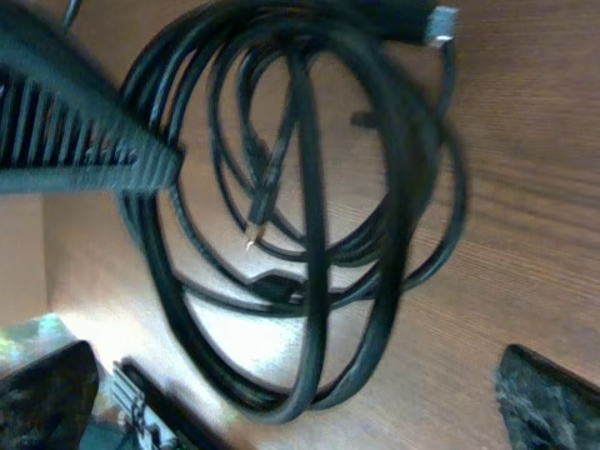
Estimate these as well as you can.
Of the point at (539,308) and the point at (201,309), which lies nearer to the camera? The point at (539,308).
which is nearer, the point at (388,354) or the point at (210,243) The point at (388,354).
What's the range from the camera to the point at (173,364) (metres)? 0.510 metres.
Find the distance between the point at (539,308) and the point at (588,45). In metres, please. 0.138 metres.
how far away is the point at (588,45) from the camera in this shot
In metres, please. 0.199 metres.
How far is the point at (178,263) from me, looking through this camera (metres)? 0.475 metres.
